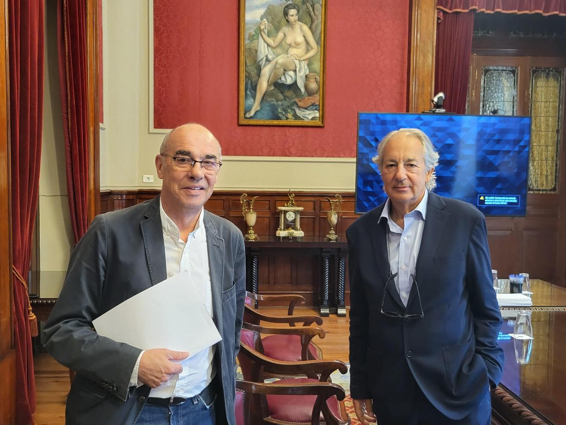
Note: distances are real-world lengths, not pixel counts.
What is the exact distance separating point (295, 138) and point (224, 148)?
0.79 m

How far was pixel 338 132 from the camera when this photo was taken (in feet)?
19.6

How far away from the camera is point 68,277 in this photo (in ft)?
4.39

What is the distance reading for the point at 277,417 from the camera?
83.6 inches

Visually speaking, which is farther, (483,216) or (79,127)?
(79,127)

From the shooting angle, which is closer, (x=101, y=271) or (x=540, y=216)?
(x=101, y=271)

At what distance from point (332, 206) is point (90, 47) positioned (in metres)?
2.86

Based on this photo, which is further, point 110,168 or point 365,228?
point 110,168

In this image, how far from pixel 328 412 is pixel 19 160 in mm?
2299

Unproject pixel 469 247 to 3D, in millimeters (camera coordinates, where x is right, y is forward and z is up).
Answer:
(559, 1616, -105)

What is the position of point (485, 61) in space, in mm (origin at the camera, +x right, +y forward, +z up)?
(2395, 6386, 1783)

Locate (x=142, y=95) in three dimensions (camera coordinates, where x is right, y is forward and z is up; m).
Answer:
(-1.52, 5.81, 1.26)

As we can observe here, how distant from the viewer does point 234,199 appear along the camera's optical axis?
5.94 m

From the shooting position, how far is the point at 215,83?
5.86m

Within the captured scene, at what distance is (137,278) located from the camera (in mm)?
1349

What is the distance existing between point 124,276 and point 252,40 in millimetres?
4917

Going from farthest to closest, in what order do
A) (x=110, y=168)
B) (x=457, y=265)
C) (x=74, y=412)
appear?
(x=110, y=168), (x=457, y=265), (x=74, y=412)

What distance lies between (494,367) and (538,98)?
573 cm

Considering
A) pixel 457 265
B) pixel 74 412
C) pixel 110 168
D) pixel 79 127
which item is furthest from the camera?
pixel 110 168

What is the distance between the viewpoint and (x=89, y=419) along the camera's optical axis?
1.32 metres

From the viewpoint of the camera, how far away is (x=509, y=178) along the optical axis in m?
3.50

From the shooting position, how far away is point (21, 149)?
10.2 ft

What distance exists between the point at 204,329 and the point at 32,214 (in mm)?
2324
